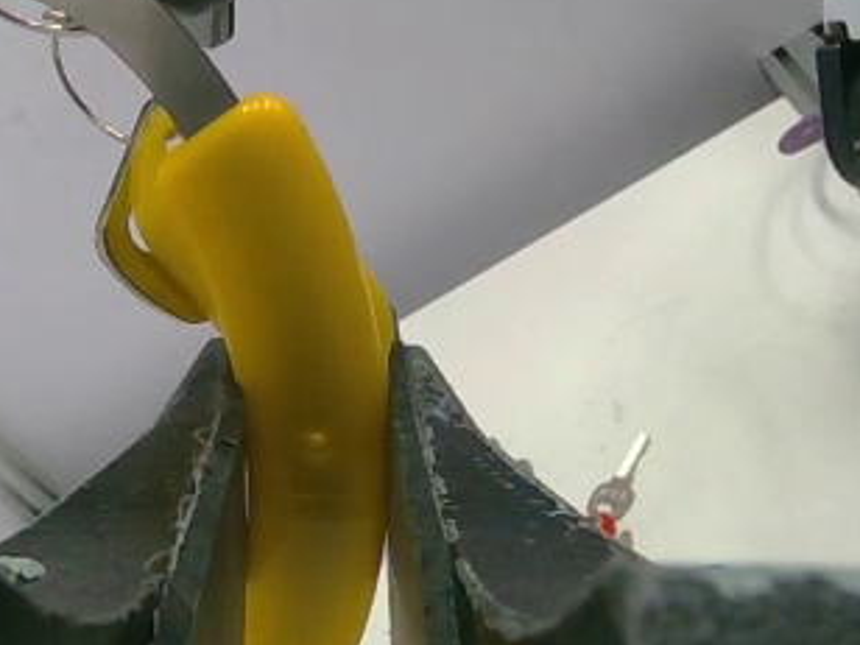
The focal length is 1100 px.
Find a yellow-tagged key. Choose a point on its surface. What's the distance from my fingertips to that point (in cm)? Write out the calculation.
Where the fingertips would meet: pixel (334, 370), depth: about 14.9 cm
Yellow-tagged key: pixel (235, 205), depth: about 11.4 cm
Forward = object depth - fingertip depth = 11.4 - 14.9 = -3.5 cm
Right of the fingertips: about -1.0 cm
Down from the fingertips: about -2.1 cm
Distance = sqrt(forward^2 + right^2 + down^2) = sqrt((-3.5)^2 + (-1.0)^2 + (-2.1)^2) = 4.2 cm
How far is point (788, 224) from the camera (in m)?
0.63
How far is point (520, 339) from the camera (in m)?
0.71
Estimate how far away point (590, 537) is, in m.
0.08
